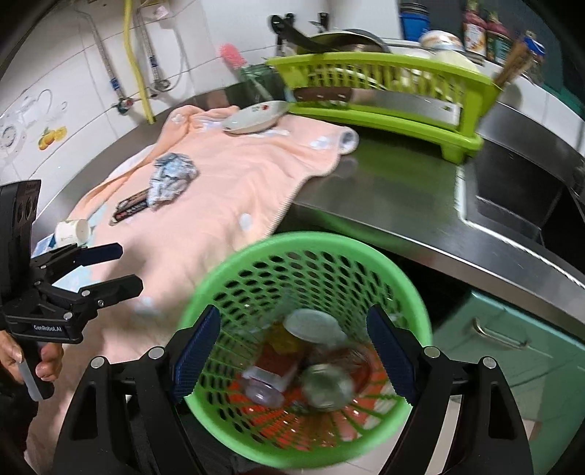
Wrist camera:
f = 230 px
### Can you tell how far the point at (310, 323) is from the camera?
34.9 cm, roughly.

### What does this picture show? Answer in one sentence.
A kitchen counter with a green basin holding several items, a pinkish cloth spread out beside it, and a green dish rack behind, with black gripper parts at the edges of the view.

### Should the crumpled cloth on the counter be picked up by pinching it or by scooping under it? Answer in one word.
Pinching

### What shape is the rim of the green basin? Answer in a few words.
Round, like a circle

